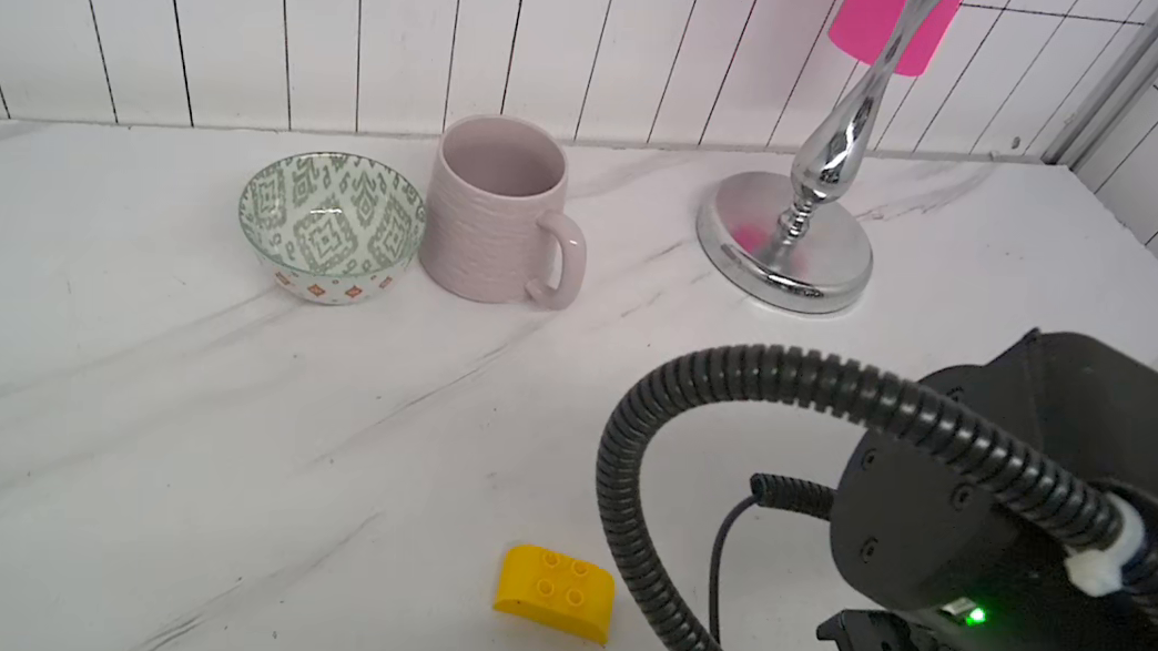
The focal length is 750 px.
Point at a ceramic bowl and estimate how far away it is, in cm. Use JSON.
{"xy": [335, 219], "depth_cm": 52.2}
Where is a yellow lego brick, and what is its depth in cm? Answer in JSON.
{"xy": [557, 588], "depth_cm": 38.8}
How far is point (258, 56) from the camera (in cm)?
58.9
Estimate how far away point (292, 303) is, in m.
0.495
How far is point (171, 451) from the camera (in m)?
0.415
